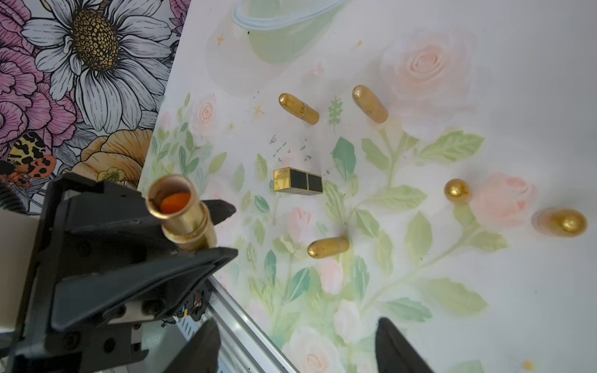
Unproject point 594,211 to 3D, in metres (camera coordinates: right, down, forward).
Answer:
(0.235, 0.017, 0.206)

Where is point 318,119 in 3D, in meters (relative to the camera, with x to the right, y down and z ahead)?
(0.028, -0.086, 0.356)

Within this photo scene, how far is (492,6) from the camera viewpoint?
25.4 centimetres

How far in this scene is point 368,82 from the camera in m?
0.319

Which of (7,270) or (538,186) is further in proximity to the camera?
(538,186)

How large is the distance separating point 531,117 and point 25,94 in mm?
761

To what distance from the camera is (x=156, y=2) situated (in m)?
0.567

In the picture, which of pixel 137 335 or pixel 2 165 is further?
pixel 2 165

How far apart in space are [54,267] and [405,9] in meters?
0.380

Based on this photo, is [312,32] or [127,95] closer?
[312,32]

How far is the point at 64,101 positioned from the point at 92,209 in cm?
55.8

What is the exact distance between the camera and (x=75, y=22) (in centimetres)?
48.4

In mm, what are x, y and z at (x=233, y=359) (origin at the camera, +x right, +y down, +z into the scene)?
(-103, 254, 409)

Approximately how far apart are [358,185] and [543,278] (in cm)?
18.0

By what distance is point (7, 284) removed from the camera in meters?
0.119

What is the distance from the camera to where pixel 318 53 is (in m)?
0.365

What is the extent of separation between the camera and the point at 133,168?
0.660 m

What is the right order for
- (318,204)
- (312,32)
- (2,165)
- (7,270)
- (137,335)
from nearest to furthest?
(7,270), (137,335), (318,204), (312,32), (2,165)

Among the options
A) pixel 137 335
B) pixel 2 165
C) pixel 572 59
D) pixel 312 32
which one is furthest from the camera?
pixel 2 165

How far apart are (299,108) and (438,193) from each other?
0.181 m

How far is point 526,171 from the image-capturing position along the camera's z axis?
23.0 cm

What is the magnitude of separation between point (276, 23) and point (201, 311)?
471 millimetres

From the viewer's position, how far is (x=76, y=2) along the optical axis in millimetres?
474
